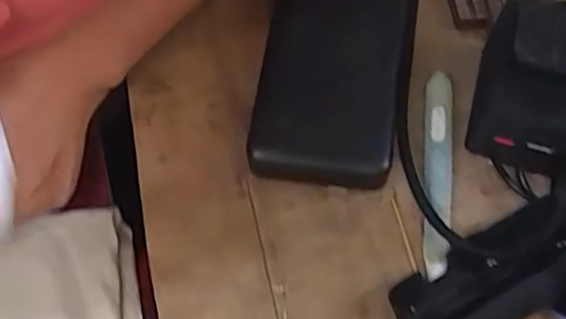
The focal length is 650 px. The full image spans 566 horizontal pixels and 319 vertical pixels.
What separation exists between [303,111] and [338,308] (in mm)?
100

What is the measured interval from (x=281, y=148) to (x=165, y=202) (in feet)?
0.214

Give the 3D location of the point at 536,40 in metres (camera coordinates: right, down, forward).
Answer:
(0.123, -0.057, 0.306)

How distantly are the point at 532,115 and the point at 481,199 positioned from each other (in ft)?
0.182

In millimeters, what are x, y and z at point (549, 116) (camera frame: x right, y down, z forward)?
(126, -20, 301)

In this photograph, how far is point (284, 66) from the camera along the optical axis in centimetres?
34.9

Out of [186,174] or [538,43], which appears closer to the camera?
[538,43]

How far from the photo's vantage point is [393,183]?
337 millimetres

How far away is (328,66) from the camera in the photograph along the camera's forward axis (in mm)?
348

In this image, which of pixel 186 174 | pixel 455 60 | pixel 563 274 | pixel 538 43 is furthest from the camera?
pixel 455 60

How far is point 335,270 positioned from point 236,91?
115 millimetres

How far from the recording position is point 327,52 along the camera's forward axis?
1.156 feet

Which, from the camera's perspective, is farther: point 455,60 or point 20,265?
point 455,60

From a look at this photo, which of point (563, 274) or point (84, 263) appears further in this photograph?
point (84, 263)

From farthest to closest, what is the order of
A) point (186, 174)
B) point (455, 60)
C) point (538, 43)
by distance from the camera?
point (455, 60)
point (186, 174)
point (538, 43)

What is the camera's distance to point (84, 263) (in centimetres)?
34.4

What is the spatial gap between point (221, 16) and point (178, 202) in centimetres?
11.9

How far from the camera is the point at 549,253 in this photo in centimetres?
30.5

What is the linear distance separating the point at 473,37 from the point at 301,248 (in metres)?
0.166

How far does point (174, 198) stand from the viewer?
1.096 ft

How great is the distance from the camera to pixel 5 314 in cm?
33.0

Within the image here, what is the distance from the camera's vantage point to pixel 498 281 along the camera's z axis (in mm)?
307

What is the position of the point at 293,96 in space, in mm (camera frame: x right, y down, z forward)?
(6, -33, 341)
